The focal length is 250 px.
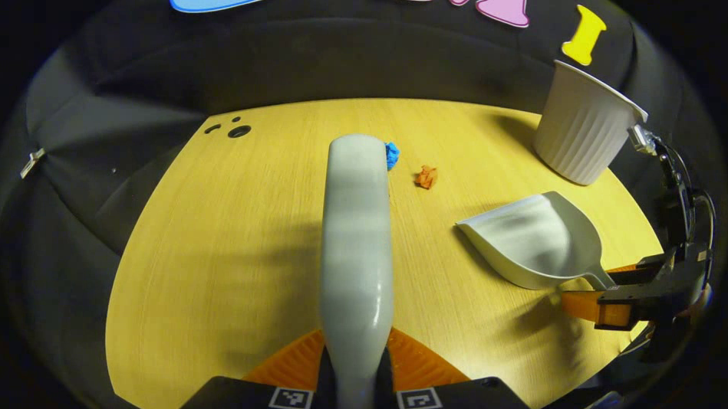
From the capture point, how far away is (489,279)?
0.26 metres

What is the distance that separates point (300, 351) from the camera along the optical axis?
102mm

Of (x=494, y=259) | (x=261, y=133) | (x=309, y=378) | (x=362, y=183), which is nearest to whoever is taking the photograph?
(x=309, y=378)

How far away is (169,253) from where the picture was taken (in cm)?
26.4

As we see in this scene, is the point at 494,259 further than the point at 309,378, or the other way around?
the point at 494,259

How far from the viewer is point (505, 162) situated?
0.42m

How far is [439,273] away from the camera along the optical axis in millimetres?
269

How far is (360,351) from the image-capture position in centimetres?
9.3

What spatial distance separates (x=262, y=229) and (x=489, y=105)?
0.69 metres

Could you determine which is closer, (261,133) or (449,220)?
(449,220)

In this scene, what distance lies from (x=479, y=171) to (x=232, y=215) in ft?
1.36

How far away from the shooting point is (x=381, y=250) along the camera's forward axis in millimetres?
116

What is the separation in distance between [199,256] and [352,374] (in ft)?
0.94

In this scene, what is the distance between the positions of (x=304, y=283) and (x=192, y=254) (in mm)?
171

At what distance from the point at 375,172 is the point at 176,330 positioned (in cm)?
30.1

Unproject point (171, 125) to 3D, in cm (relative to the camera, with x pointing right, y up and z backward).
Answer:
(-51.5, 25.4, -48.1)

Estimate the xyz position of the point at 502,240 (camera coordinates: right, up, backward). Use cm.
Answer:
(18.6, -5.2, -28.7)

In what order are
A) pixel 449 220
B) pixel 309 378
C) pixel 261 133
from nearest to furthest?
pixel 309 378 → pixel 449 220 → pixel 261 133

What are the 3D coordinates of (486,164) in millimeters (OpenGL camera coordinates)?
(232, 89, -419)

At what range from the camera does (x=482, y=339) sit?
0.681ft

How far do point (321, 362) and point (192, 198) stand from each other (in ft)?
1.26

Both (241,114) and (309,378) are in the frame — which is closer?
(309,378)

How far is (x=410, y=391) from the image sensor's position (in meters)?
0.07
